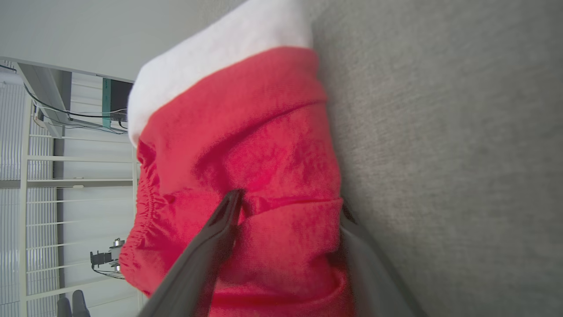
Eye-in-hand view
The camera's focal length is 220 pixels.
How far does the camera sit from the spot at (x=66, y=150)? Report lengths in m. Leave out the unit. 1.79
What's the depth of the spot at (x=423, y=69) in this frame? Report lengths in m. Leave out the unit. 0.06
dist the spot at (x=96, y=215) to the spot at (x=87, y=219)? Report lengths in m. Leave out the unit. 0.07
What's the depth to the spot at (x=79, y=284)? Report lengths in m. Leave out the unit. 1.63
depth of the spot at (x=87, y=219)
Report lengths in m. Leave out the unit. 1.78
